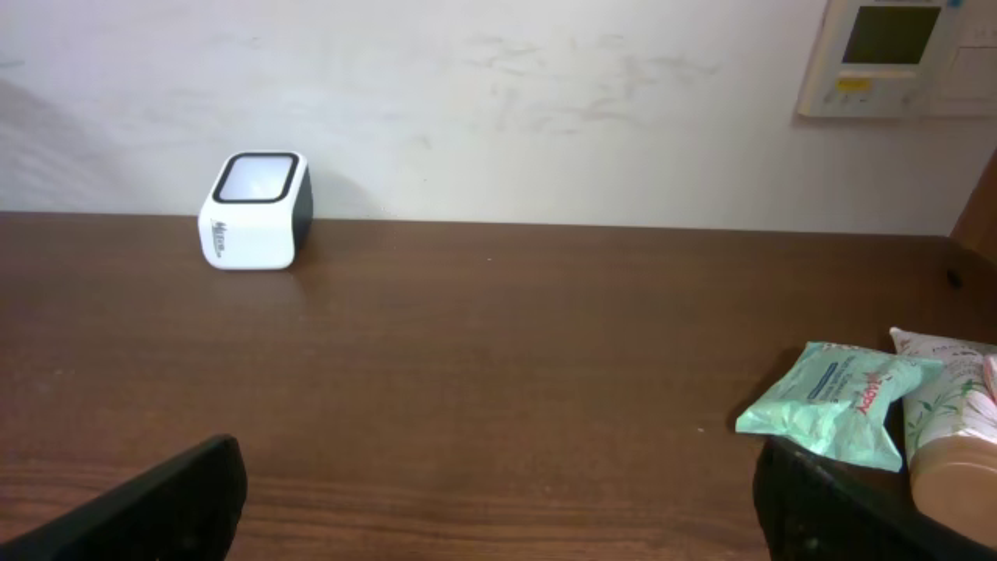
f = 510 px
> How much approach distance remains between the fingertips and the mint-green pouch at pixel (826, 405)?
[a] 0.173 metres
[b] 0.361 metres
[a]
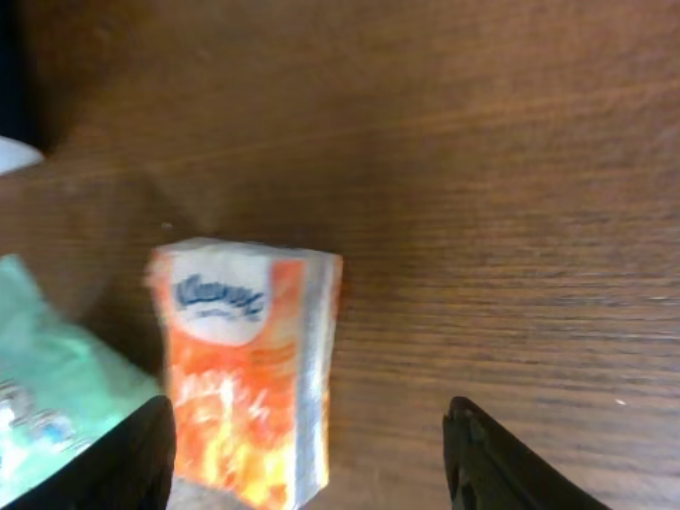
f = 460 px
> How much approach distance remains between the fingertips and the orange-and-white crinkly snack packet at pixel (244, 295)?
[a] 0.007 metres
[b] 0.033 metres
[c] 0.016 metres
[b]
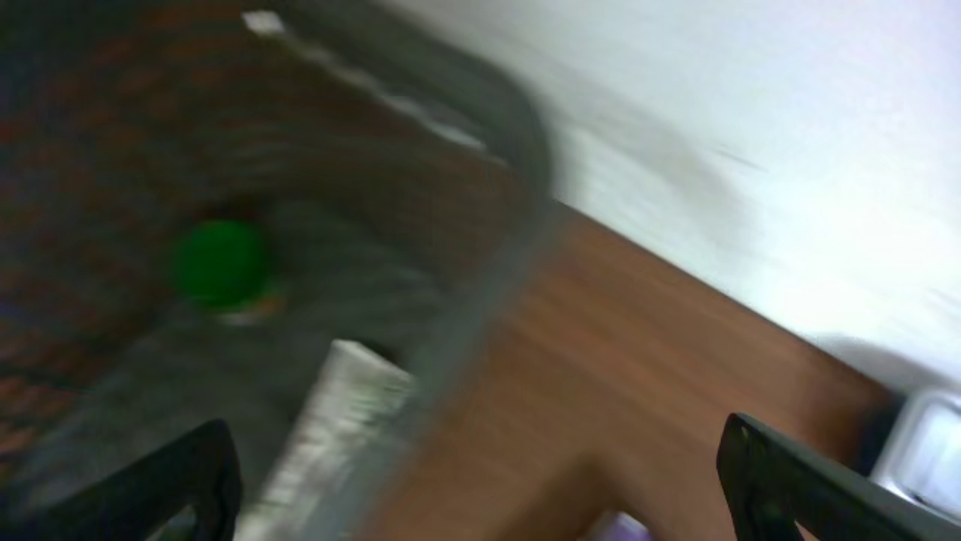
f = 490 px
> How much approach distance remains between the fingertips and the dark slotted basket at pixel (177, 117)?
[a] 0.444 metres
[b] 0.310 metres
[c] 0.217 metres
[b]
